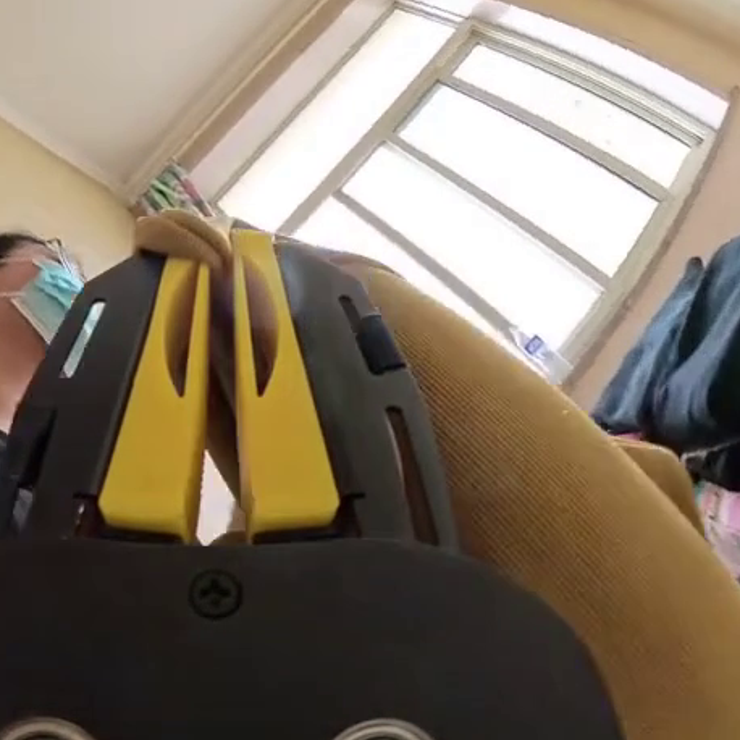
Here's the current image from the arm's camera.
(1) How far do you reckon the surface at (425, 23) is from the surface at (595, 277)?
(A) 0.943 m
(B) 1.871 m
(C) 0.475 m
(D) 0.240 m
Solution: (B)
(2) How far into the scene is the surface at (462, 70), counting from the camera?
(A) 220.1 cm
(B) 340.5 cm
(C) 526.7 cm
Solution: (A)
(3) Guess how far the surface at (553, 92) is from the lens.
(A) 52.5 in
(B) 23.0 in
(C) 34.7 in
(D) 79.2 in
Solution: (D)
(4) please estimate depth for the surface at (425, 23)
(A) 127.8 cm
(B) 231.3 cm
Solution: (B)
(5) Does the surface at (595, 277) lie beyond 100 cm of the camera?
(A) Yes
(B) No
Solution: (A)
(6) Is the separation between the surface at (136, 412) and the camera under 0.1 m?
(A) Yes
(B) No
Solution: (A)
